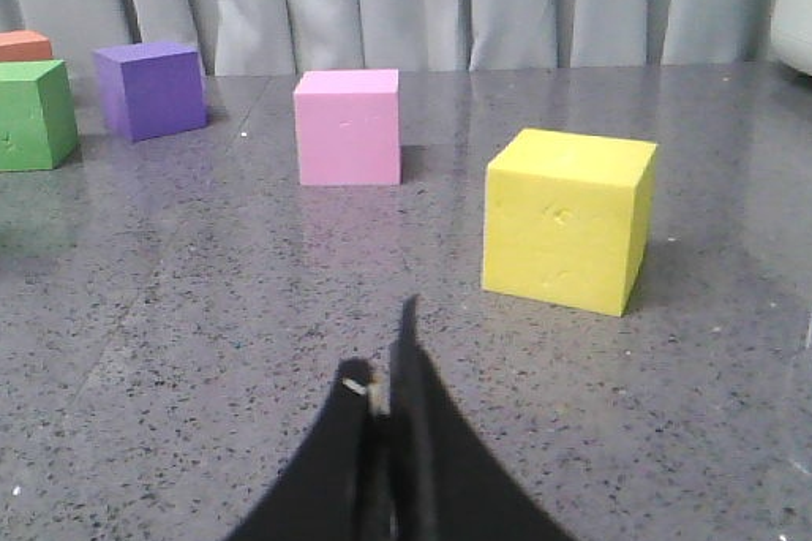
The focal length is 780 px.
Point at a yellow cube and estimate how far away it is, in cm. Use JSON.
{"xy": [569, 222], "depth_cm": 32.4}
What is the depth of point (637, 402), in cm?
27.5
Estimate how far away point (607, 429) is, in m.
0.262
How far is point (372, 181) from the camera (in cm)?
47.9
